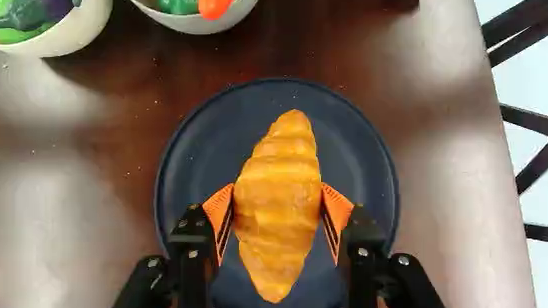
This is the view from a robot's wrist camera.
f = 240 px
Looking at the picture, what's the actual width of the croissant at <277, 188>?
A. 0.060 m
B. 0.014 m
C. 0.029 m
A.
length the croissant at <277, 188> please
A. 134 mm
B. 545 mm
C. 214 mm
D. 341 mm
A.
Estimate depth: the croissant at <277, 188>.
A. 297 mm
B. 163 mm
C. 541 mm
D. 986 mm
B.
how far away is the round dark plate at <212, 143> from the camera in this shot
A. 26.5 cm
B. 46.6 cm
A.
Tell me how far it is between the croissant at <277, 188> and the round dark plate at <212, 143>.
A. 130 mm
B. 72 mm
A.
